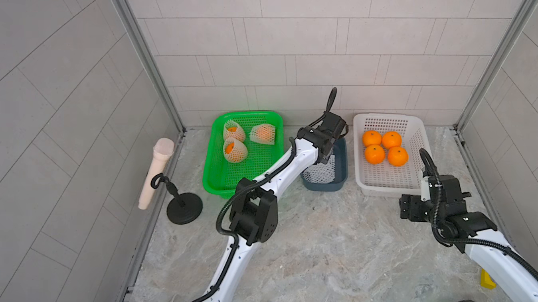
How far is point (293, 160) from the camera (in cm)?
67.0
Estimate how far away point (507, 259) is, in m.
0.502
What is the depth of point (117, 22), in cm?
87.6
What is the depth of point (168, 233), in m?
0.921
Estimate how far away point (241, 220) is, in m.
0.628
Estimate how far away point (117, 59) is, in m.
0.856
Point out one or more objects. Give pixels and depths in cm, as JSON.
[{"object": "netted orange front left", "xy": [374, 154], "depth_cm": 107.8}, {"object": "orange front right", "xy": [368, 137], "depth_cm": 113.2}, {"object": "netted orange middle left", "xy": [235, 150], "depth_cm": 104.5}, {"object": "green plastic basket", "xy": [221, 175], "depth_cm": 105.7}, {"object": "dark blue plastic tub", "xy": [340, 179], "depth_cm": 104.1}, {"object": "white plastic basket", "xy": [385, 180], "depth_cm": 105.7}]
